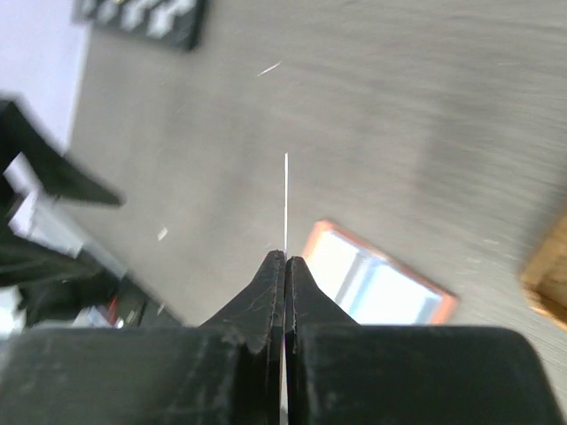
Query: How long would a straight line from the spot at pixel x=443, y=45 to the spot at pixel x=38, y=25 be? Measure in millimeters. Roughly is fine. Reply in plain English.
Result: ~692 millimeters
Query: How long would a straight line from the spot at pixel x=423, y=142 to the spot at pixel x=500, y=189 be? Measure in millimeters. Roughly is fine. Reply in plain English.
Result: ~82 millimeters
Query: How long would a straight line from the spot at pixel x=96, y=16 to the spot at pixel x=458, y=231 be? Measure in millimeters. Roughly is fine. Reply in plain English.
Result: ~664 millimeters
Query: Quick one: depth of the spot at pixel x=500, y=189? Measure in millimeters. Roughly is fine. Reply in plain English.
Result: Approximately 325 millimeters.
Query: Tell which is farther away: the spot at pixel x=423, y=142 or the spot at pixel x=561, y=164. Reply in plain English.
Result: The spot at pixel x=423, y=142 is more distant.
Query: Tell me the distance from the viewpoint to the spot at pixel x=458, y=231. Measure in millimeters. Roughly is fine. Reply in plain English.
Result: Depth: 346 millimeters.
